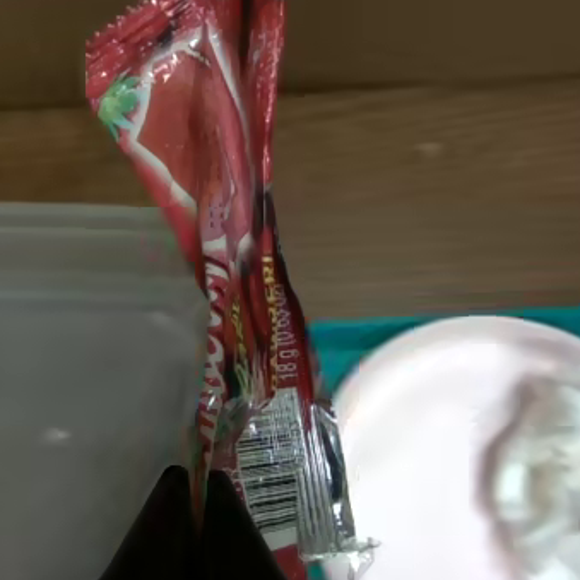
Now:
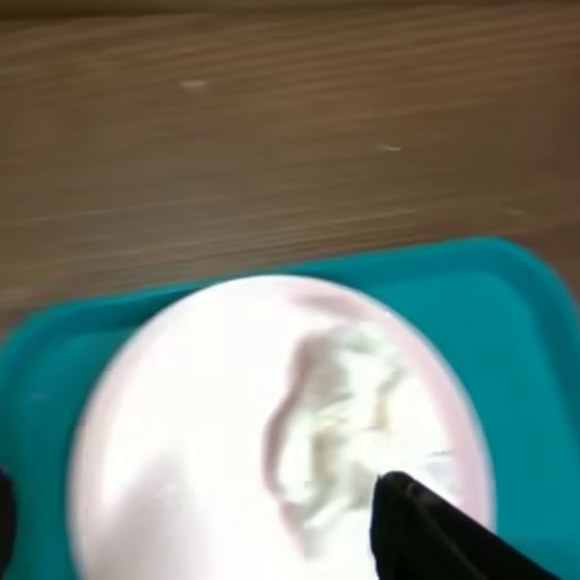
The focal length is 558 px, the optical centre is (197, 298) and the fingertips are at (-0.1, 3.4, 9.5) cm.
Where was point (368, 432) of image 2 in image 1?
out of view
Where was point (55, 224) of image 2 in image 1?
[300, 260]
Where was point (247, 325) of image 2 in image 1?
[470, 357]
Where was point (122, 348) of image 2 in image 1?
[356, 367]
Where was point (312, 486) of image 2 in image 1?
[527, 508]
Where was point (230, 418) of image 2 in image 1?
[448, 437]
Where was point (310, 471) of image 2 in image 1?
[526, 495]
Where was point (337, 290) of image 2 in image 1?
[563, 335]
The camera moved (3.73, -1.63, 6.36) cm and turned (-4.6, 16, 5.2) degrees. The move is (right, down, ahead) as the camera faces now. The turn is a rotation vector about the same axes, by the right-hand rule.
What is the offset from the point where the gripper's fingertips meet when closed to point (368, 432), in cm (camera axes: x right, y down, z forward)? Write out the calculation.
Same point in image 1: out of view, so can't triangulate
Depth by eye: about 26.4 cm
Right of the camera = (x - centre x) * depth / focal length = (368 - 197) * 26.4 / 558 = 8.1 cm
Down from the camera = (y - centre y) * depth / focal length = (432 - 298) * 26.4 / 558 = 6.3 cm
Offset = (right, down, depth) - fingertips = (8.1, 6.3, 26.4) - (-0.1, 3.4, 9.5) = (8.2, 2.9, 16.9) cm
Would the fingertips close on that exact spot? no
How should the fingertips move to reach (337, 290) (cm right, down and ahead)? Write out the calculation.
Same point in image 1: (563, 335)
Lens distortion: small, but the shift is too small to rely on once the turn is undone
Depth by eye: about 27.4 cm
Right of the camera = (x - centre x) * depth / focal length = (337 - 197) * 27.4 / 558 = 6.9 cm
Down from the camera = (y - centre y) * depth / focal length = (290 - 298) * 27.4 / 558 = -0.4 cm
Offset = (right, down, depth) - fingertips = (6.9, -0.4, 27.4) - (-0.1, 3.4, 9.5) = (7.0, -3.8, 17.9) cm
Would the fingertips close on that exact spot? no
